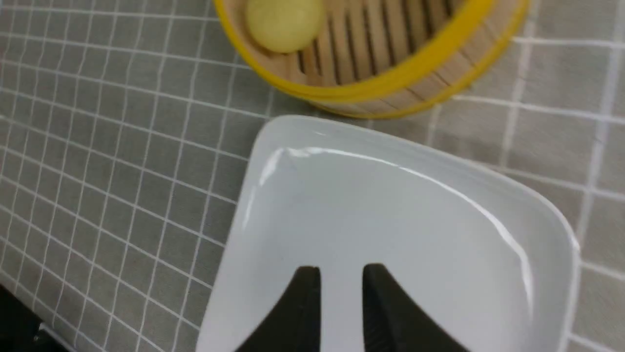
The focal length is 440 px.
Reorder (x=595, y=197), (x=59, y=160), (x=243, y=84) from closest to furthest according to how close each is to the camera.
(x=595, y=197) < (x=243, y=84) < (x=59, y=160)

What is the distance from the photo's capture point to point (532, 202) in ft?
0.829

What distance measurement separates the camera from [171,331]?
0.432m

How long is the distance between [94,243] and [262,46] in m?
0.334

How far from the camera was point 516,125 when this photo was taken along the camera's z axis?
0.286 m

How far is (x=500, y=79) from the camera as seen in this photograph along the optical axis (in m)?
0.294

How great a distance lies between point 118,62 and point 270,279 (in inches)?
13.09

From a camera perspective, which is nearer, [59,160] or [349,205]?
[349,205]

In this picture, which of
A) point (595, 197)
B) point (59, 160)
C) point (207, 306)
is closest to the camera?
point (595, 197)

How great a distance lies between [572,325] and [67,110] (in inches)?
23.15

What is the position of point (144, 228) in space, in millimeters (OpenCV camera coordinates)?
(-186, 47, 466)

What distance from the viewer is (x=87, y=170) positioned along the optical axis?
1.737 ft

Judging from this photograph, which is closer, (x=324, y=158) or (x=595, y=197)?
(x=595, y=197)

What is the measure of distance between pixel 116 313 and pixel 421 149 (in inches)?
14.82

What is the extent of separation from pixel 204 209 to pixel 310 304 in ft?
1.130

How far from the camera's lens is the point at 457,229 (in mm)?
291

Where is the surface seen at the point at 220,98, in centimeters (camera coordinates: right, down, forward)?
(-9.7, -8.3, 42.5)

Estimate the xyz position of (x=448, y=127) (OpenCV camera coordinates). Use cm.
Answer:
(8.8, -3.9, 30.8)

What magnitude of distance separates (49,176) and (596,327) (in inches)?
23.88

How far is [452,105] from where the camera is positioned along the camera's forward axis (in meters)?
0.309

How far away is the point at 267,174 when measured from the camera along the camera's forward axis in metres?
0.349

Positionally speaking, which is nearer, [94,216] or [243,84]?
[243,84]

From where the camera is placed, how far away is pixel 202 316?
412mm
